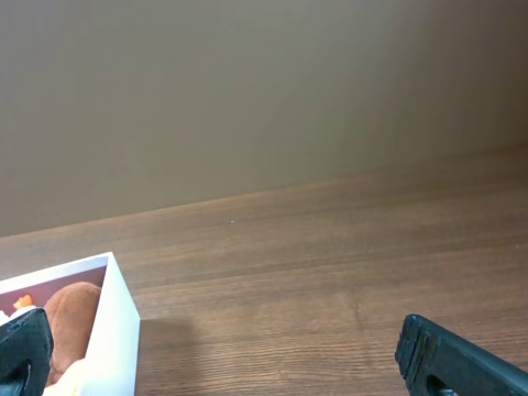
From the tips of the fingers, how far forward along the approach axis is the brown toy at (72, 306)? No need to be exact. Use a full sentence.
In the gripper's forward direction, the gap from the tips to the brown toy at (72, 306) measures 16 centimeters.
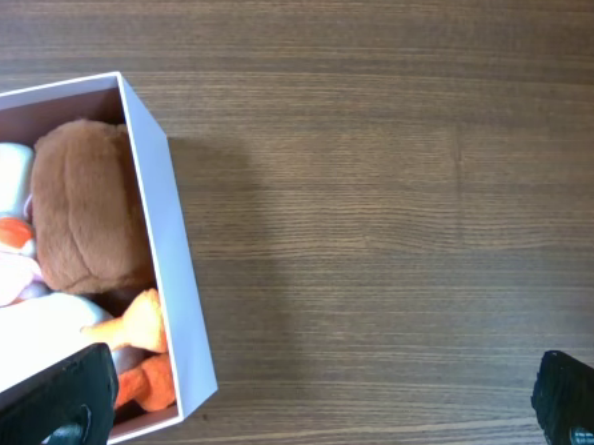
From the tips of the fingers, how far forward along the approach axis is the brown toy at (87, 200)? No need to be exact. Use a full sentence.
In the gripper's forward direction, the gap from the tips to the brown toy at (87, 200) measures 14 centimeters.
